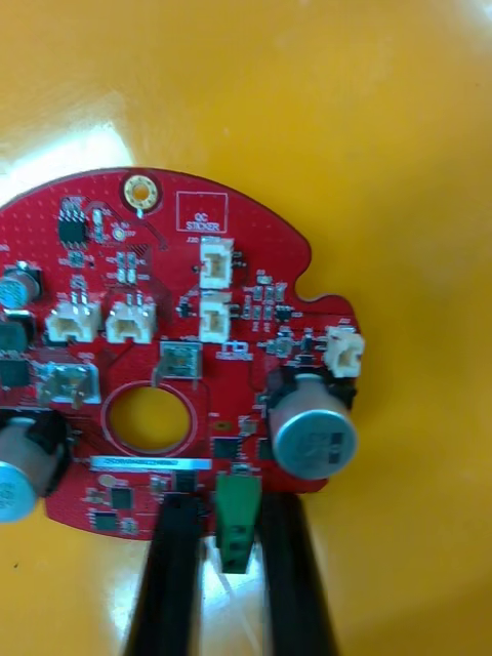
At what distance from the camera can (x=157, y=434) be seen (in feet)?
0.319

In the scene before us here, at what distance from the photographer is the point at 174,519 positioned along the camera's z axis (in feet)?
0.289

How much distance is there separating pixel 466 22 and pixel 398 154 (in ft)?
0.094

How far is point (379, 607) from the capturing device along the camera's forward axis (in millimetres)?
110

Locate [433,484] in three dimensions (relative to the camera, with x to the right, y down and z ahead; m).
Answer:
(0.051, 0.043, 0.103)

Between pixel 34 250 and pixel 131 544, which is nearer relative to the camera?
pixel 34 250

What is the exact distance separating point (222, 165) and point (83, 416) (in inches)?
2.49

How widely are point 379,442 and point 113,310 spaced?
0.234 feet

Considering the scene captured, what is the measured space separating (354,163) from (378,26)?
0.089 feet

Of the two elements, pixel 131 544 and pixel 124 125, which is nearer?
pixel 124 125

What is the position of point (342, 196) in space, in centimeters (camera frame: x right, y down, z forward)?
(2.3, -2.7, 8.8)

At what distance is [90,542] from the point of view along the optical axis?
104 mm

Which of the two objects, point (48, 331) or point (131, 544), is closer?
point (48, 331)

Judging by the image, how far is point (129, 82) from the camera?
0.270 ft

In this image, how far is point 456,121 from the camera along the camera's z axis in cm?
8.6

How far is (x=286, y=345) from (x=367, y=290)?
2.3 centimetres

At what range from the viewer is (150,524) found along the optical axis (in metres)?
0.098

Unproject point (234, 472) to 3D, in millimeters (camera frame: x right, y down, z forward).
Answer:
(0, 36, 95)

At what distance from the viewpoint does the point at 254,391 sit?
9.0cm

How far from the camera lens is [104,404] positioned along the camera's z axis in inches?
3.53
